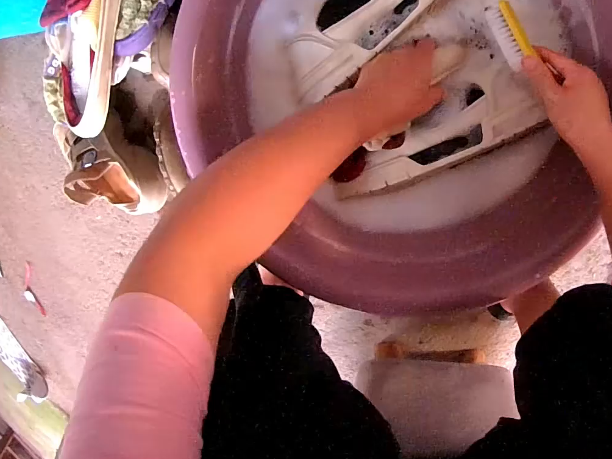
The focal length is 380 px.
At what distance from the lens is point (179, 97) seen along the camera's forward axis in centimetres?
32.4

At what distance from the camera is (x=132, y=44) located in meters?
0.36

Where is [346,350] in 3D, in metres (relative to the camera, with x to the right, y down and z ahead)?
(0.064, 0.212, 0.629)

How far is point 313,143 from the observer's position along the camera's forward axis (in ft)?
0.92

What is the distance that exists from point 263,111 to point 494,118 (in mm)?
251

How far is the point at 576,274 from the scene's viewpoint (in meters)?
0.49

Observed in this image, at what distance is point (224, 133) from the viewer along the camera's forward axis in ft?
1.24

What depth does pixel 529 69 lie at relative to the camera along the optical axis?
10.58 inches

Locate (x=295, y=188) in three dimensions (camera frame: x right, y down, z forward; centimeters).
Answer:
(-0.8, -3.1, 28.0)

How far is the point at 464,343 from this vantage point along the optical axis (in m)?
0.57

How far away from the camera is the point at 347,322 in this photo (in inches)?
23.63

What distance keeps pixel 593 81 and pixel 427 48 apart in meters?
0.17

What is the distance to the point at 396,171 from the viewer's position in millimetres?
378

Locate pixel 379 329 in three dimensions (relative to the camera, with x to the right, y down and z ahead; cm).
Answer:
(11.5, 16.5, 59.3)
